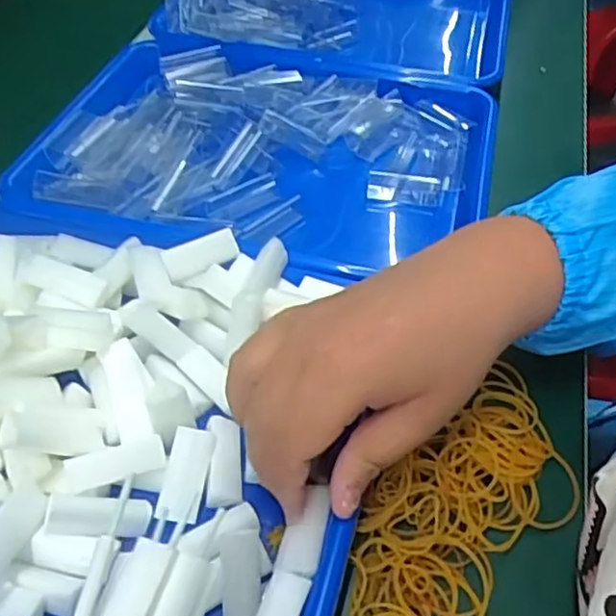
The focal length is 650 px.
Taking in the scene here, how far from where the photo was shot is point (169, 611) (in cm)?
19.4

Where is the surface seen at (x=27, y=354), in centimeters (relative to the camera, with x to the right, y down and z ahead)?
(-14.3, 2.4, 34.5)

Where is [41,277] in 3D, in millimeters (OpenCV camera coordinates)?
(-150, -17, 382)

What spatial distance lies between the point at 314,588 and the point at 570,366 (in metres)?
0.201

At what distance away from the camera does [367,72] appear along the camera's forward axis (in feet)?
1.878

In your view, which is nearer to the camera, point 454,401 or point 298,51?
point 454,401

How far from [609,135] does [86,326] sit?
1.616m

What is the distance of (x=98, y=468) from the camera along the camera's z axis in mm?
322

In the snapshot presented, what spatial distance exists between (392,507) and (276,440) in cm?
8.0

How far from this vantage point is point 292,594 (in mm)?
288

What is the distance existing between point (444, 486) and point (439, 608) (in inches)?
2.23

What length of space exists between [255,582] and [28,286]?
205mm

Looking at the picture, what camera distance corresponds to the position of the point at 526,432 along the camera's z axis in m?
0.356

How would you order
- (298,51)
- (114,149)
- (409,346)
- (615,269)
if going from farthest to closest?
(298,51)
(114,149)
(615,269)
(409,346)

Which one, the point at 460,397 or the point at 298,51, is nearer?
the point at 460,397

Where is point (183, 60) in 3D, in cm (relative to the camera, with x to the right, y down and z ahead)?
(-10.4, -20.9, 55.8)

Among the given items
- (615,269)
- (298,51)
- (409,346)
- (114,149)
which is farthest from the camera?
(298,51)

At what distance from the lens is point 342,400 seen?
0.278 metres

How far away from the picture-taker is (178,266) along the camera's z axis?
403mm

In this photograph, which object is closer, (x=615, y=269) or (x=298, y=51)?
(x=615, y=269)

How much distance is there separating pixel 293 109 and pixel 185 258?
195mm

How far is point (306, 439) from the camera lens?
28.4cm

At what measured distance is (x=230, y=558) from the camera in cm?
31.2
